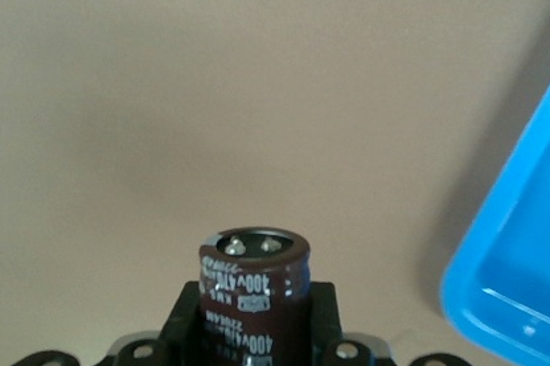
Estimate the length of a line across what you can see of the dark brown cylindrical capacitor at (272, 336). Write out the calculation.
Physical size ≈ 2.7 cm
Endpoints: (205, 336), (310, 336)
Apparent size = 310 - 205 = 105 px
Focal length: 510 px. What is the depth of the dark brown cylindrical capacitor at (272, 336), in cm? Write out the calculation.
Depth = focal length × physical size / apparent size = 510 × 2.7 / 105 = 13.1 cm
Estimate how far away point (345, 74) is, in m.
0.333
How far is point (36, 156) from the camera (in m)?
0.393
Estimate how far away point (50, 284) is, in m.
0.411
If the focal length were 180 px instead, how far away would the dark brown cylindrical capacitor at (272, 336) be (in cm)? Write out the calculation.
Depth = focal length × physical size / apparent size = 180 × 2.7 / 105 = 4.6 cm
